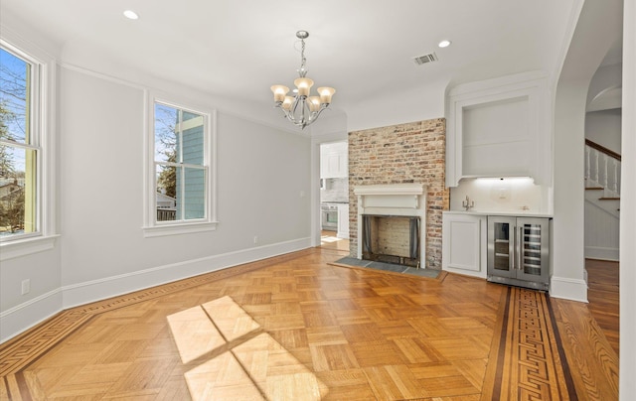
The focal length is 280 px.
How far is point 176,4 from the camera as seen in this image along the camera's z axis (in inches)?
96.3

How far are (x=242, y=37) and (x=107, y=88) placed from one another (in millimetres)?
1744

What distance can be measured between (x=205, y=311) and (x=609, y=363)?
3.35m

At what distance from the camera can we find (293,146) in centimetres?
596

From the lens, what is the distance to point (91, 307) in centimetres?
304

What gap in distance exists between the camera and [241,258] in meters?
4.91

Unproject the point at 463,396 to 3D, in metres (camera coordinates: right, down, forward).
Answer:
(0.86, 1.16, 1.67)

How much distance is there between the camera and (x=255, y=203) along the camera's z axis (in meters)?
5.18

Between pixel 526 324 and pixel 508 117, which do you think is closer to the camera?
pixel 526 324

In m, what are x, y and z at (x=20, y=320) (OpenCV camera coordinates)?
(-2.60, 1.05, 2.48)

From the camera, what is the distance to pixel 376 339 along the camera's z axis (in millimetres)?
2330

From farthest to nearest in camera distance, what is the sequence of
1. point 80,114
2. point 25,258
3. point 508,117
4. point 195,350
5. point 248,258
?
point 248,258
point 508,117
point 80,114
point 25,258
point 195,350

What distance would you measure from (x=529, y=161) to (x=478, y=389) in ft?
11.5

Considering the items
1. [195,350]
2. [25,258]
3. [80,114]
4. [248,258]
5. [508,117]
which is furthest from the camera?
[248,258]

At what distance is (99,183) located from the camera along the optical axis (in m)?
3.24

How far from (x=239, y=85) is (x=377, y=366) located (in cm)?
395

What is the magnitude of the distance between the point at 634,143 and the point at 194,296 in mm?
3732

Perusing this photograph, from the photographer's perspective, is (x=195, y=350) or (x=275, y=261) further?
(x=275, y=261)

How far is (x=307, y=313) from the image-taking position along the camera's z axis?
287cm

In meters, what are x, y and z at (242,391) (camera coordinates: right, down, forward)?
(-0.46, 1.17, 1.73)

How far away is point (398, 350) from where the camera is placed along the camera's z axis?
2166 millimetres

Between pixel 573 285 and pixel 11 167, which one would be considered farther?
pixel 573 285

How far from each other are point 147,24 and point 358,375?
3.53 metres
